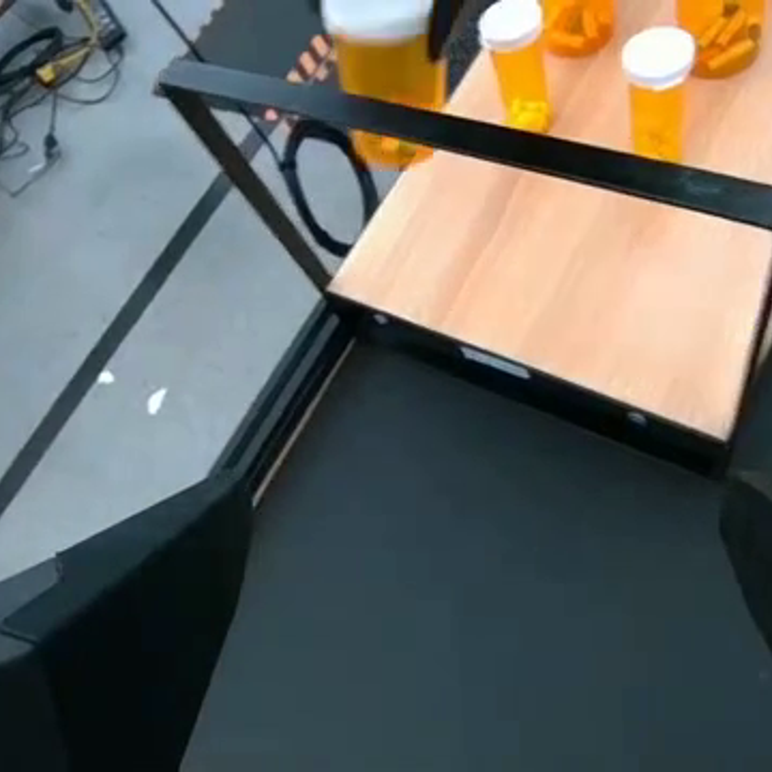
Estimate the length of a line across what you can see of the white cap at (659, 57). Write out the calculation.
Actual size ≈ 2.6 cm
Opposite edges: (622, 57), (693, 57)
Size in the image = 693 - 622 = 71 px
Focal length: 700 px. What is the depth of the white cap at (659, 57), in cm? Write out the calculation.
Depth = focal length × actual size / size in the image = 700 × 2.6 / 71 = 25.6 cm
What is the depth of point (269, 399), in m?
0.360
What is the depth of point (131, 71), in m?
2.104
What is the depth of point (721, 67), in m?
0.323
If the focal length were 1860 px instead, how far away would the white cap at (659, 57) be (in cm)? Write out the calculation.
Depth = focal length × actual size / size in the image = 1860 × 2.6 / 71 = 68.1 cm
